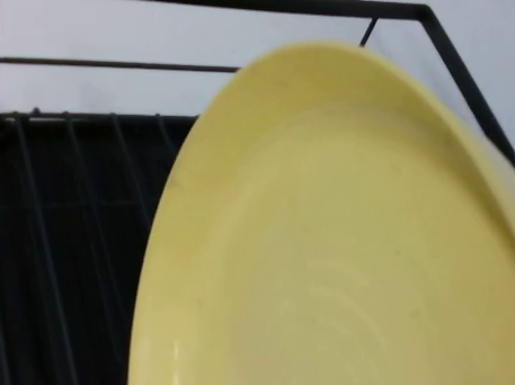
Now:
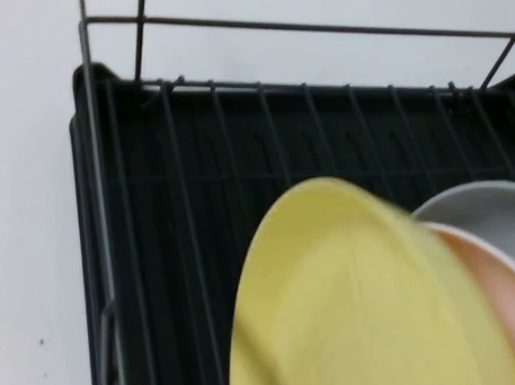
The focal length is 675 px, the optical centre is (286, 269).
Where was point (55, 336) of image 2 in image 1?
out of view
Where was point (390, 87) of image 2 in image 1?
hidden
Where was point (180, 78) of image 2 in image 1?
[35, 110]
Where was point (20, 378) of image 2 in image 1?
out of view
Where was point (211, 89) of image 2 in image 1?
[66, 120]
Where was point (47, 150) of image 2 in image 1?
out of view
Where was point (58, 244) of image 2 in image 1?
out of view
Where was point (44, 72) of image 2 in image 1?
out of view
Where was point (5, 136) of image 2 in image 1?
out of view
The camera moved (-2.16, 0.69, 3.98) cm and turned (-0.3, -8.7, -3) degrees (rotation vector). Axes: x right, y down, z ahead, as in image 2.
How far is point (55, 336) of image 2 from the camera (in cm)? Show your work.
Match in image 1: out of view, so can't triangulate
Depth by eye ≈ 30.9 cm
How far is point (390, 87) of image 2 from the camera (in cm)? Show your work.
Match in image 1: hidden, so can't triangulate
Depth by eye ≈ 40.1 cm
